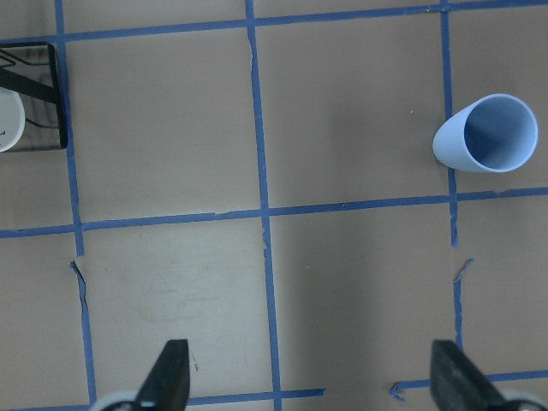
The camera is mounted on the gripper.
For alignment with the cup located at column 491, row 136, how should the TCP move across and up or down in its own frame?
right 0.240 m, then up 0.105 m
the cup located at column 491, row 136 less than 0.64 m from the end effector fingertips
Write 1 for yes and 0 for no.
1
